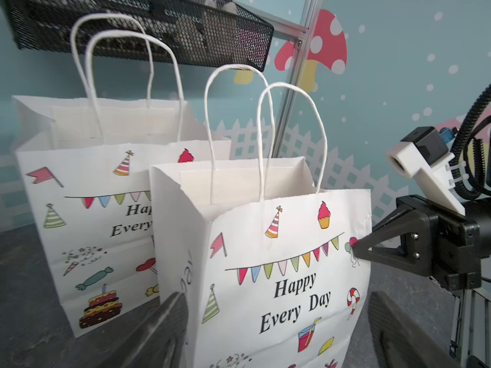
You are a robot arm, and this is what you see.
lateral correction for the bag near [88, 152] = left
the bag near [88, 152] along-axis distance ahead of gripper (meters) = 0.138
